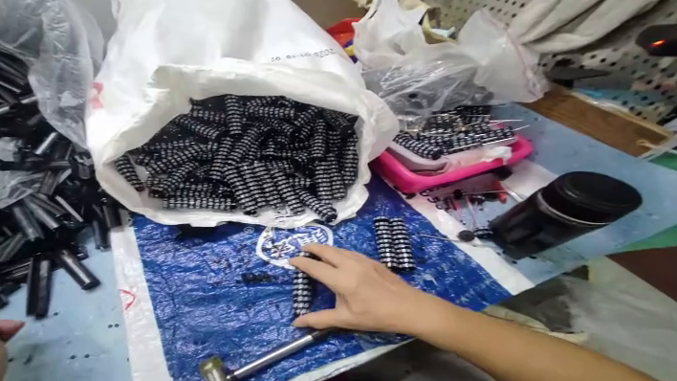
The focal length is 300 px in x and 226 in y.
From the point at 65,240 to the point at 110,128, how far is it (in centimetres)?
22.0

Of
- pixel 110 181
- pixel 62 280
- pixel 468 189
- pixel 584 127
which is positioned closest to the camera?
pixel 110 181

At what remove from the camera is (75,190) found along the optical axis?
0.350 metres

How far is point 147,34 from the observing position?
1.311 feet

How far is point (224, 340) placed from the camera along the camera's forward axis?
0.312 meters

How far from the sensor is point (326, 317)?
308mm

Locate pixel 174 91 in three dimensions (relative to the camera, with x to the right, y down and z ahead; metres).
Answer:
(-0.180, -0.143, 0.307)

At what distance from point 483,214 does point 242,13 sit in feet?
1.720

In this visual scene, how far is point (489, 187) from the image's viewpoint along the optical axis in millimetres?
558

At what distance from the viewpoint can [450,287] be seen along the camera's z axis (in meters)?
0.405

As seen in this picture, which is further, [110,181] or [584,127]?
[584,127]

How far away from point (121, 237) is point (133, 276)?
87mm

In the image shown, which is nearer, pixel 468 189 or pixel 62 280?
pixel 62 280

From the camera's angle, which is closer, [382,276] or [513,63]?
[382,276]

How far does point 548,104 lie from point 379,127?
0.877 ft

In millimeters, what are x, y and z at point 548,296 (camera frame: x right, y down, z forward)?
(351, 242, 574)

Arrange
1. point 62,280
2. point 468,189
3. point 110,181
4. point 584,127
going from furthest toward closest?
point 468,189 → point 584,127 → point 62,280 → point 110,181

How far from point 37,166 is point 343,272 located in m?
0.459

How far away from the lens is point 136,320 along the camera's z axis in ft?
0.994

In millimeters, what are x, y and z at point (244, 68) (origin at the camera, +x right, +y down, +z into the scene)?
(-101, -170, 311)

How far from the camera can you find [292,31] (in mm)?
449

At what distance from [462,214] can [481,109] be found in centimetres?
21.9

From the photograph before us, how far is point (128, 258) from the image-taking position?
0.356 metres
